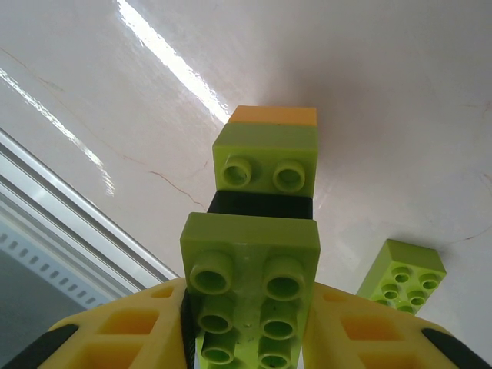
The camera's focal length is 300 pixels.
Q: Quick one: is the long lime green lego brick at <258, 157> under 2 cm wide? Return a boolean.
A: false
